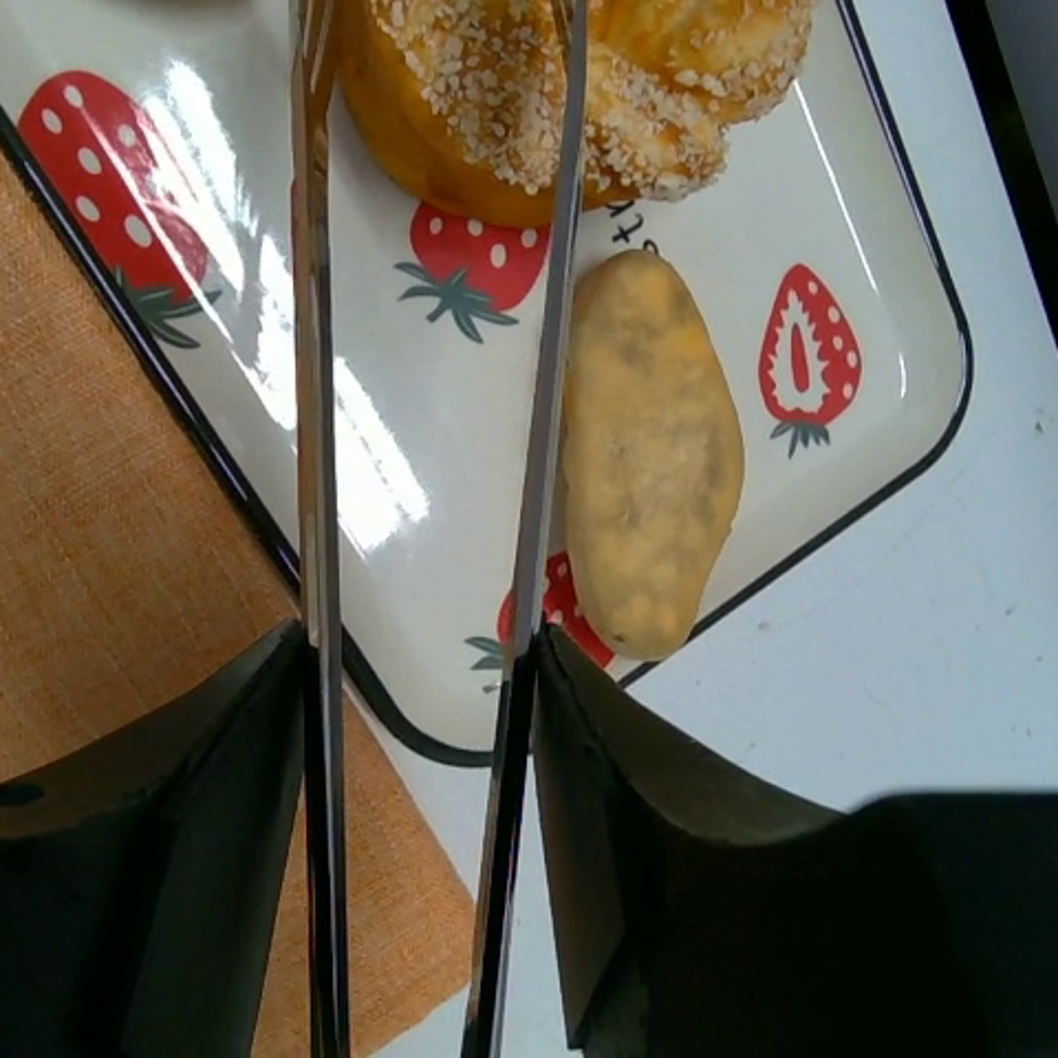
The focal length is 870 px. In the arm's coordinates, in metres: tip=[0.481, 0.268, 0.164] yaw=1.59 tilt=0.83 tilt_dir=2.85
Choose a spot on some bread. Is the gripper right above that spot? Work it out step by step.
Bread: at (452, 82)
Going straight down, the gripper lands at: (308, 550)
Gap right in the picture ≈ 0.024 m
Gap up in the picture ≈ 0.117 m
Picture right, in the arm's axes = (cos(yaw), sin(yaw)) = (cos(1.59), sin(1.59)) = (-0.019, 1.000)
Picture up, in the arm's axes = (-sin(yaw), cos(yaw)) = (-1.000, -0.019)
Move = gap right × picture right + gap up × picture up = 0.024 × (-0.019, 1.000) + 0.117 × (-1.000, -0.019) = (-0.117, 0.022) m
New position = tip + move = (0.481, 0.268) + (-0.117, 0.022) = (0.364, 0.290) m
Distance to move = √((-0.117)² + 0.022²) = 0.119 m
Lined up (within 0.02 m)? 0.119 ≥ 0.02, so no
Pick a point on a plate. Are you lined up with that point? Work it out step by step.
Plate: at (139, 115)
Going straight down, the gripper lands at: (308, 550)
Gap right in the picture ≈ -0.048 m
Gap up in the picture ≈ 0.127 m
Picture right, in the arm's axes = (cos(yaw), sin(yaw)) = (cos(1.59), sin(1.59)) = (-0.019, 1.000)
Picture up, in the arm's axes = (-sin(yaw), cos(yaw)) = (-1.000, -0.019)
Move = gap right × picture right + gap up × picture up = -0.048 × (-0.019, 1.000) + 0.127 × (-1.000, -0.019) = (-0.126, -0.050) m
New position = tip + move = (0.481, 0.268) + (-0.126, -0.050) = (0.355, 0.218) m
Distance to move = √((-0.126)² + (-0.050)²) = 0.136 m
Lined up (within 0.02 m)? 0.136 ≥ 0.02, so no
